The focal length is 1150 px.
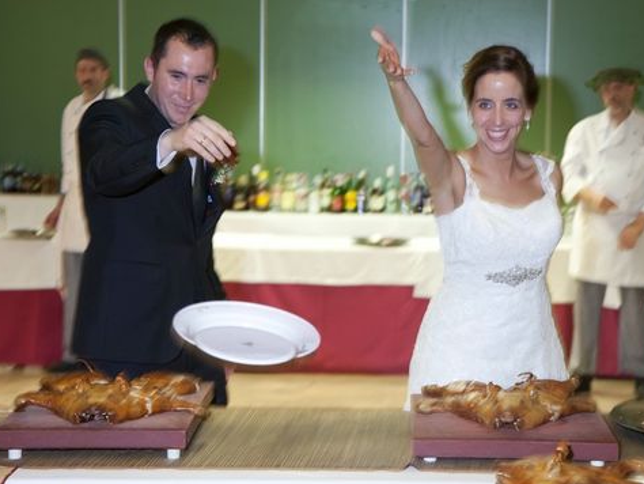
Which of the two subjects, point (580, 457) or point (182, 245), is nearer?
point (580, 457)

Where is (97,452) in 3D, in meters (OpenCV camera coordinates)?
(-0.35, 0.32, 1.79)

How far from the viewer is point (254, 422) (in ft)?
6.55

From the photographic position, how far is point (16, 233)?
567cm

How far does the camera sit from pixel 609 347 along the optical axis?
541 cm

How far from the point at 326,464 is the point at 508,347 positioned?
857 millimetres

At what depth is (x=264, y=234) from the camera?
6.15 m

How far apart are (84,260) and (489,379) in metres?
0.91

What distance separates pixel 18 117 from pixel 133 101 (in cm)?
520

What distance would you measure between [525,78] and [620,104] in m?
2.84

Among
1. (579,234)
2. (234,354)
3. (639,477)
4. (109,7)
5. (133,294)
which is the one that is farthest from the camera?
(109,7)

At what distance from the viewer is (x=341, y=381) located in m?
5.60

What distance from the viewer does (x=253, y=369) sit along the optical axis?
18.9ft

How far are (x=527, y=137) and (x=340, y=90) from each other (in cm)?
120

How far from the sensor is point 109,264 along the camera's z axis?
2397 millimetres

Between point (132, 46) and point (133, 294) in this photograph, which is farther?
point (132, 46)

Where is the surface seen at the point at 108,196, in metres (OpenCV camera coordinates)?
(-0.43, -0.09, 2.31)

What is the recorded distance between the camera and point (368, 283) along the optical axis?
5.41 meters

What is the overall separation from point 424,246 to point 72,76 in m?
2.90

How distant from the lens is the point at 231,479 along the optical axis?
166 centimetres

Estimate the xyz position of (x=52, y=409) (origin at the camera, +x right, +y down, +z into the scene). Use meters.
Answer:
(-0.42, 0.26, 1.82)

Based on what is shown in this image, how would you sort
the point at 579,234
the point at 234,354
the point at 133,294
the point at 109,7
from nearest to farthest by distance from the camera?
the point at 234,354 < the point at 133,294 < the point at 579,234 < the point at 109,7

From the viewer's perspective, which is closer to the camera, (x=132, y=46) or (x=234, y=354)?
(x=234, y=354)
